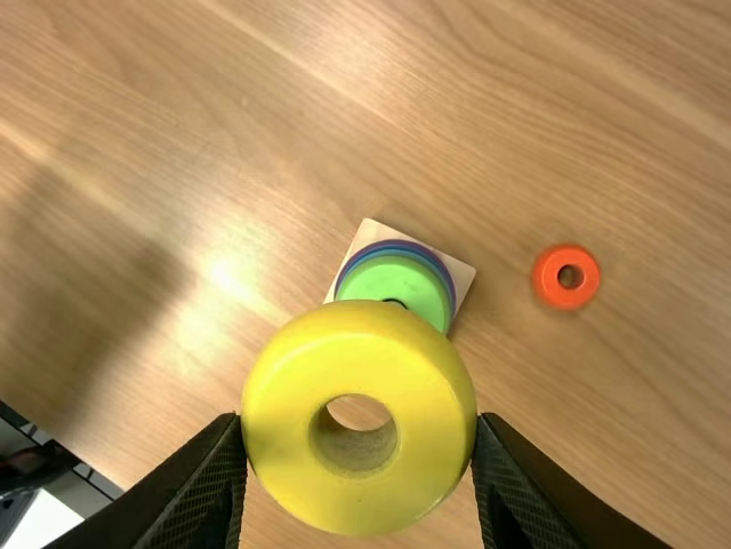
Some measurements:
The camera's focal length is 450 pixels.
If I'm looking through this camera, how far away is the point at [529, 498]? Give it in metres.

0.07

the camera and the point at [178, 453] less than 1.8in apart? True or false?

False.

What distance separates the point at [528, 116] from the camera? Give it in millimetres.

307

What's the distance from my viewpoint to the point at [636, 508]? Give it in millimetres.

310

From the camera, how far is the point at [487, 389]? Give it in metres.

0.32

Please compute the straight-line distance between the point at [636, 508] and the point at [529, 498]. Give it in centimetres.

32

